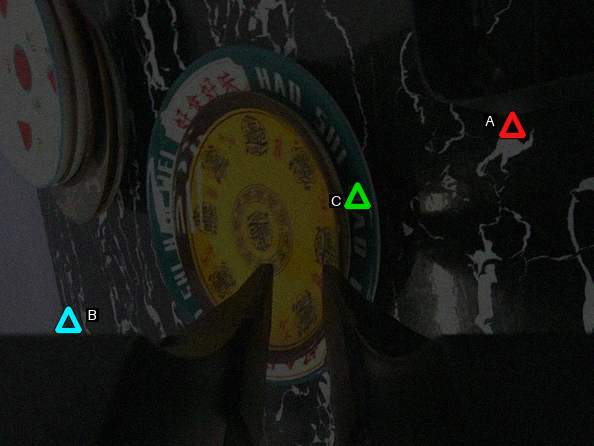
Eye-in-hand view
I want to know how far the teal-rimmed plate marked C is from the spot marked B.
588 mm.
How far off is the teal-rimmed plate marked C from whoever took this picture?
160 mm.
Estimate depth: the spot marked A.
137 mm.
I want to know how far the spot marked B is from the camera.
568 mm.
